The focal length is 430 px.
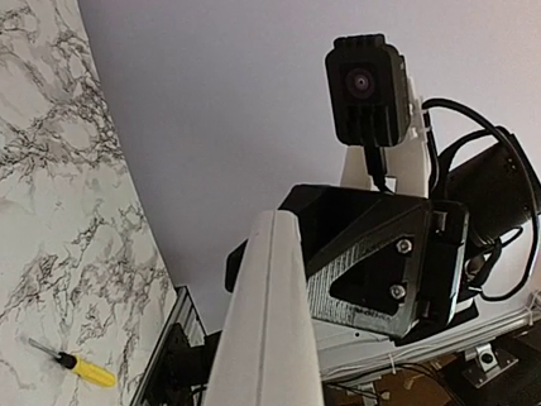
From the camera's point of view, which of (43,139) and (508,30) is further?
(508,30)

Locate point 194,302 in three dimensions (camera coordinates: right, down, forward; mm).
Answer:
(-152, 199, 827)

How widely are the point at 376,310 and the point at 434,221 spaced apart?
5.3cm

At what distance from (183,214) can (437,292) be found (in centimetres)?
62.3

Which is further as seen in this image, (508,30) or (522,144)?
(522,144)

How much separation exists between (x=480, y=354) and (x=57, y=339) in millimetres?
841

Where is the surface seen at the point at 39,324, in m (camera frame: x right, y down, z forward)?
(-0.228, 0.123, 0.371)

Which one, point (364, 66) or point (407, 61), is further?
point (407, 61)

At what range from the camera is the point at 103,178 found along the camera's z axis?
60.3 centimetres

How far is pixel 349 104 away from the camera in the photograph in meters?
0.20

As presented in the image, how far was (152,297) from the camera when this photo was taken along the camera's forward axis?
0.66 metres

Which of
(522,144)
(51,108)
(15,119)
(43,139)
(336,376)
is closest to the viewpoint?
(15,119)

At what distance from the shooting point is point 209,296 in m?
0.82

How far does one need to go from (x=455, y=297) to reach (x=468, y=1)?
68.0cm

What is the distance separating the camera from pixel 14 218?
14.84 inches

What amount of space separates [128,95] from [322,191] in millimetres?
607

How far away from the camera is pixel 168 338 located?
0.66m

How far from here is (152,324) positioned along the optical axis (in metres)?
0.63

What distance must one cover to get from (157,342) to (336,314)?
20.85 inches

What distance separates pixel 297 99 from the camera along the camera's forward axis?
0.72 meters

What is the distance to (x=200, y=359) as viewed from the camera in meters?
0.61

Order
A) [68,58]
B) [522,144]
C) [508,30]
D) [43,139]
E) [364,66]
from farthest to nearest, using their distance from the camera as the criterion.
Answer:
[522,144] → [508,30] → [68,58] → [43,139] → [364,66]

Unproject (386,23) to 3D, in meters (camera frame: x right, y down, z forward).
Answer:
(0.204, -0.312, 0.683)
